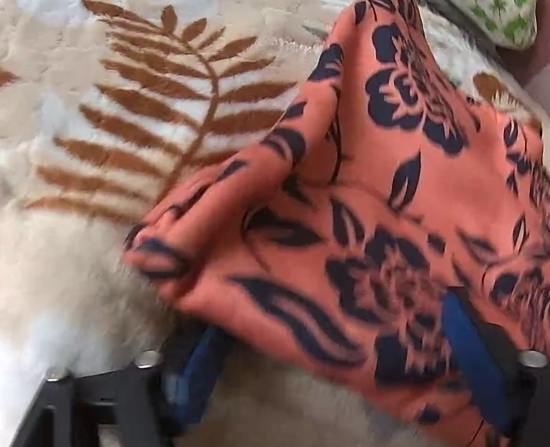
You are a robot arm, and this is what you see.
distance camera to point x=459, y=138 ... 16 centimetres.
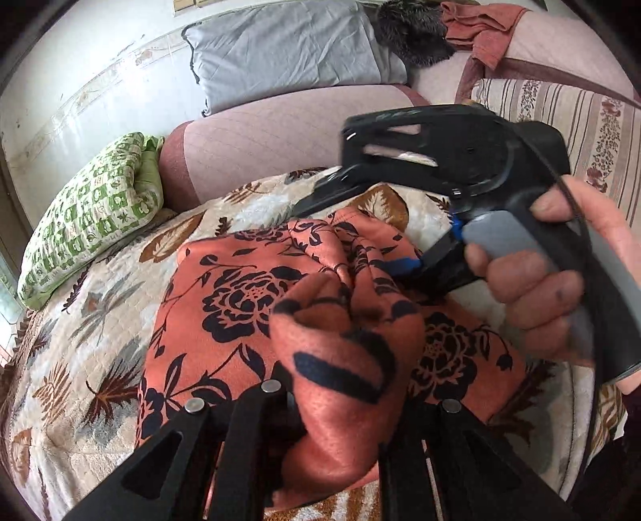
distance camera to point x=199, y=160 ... 49 centimetres.
